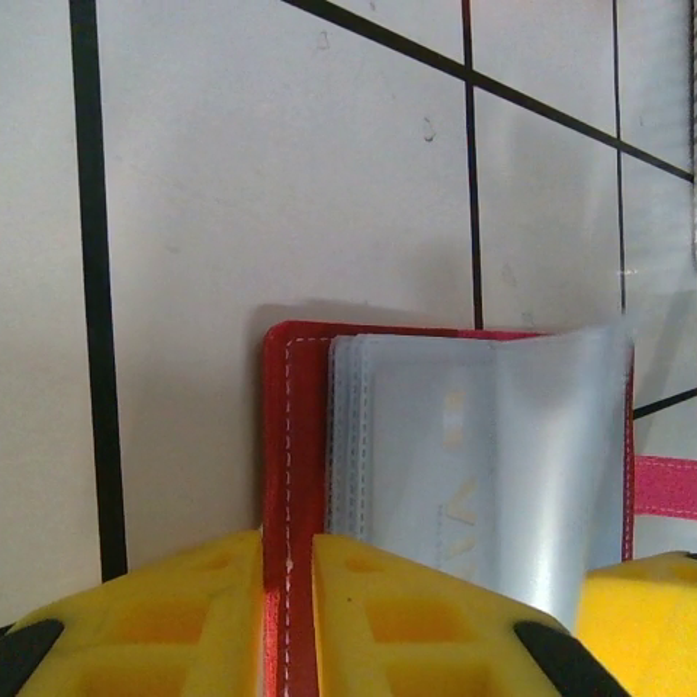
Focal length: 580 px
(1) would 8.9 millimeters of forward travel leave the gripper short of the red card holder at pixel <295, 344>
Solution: Yes.
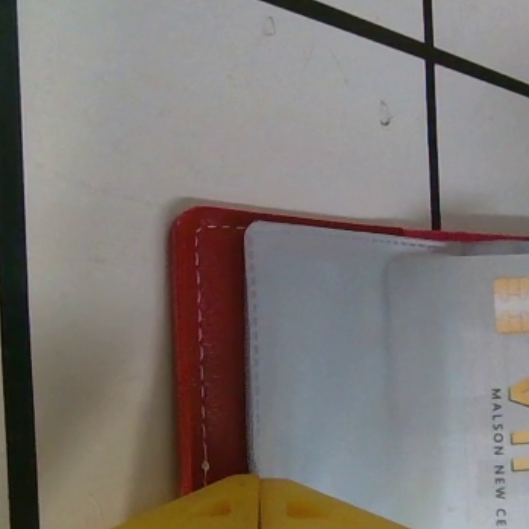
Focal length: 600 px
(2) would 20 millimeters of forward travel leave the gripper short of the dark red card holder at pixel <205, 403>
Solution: No.
